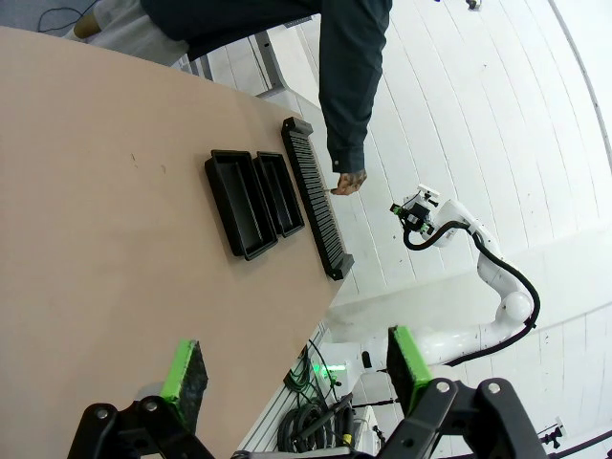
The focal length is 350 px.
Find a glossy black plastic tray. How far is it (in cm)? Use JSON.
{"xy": [245, 188], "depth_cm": 66.0}
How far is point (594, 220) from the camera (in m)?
1.656
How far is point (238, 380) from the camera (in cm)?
47.8
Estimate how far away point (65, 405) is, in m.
0.227
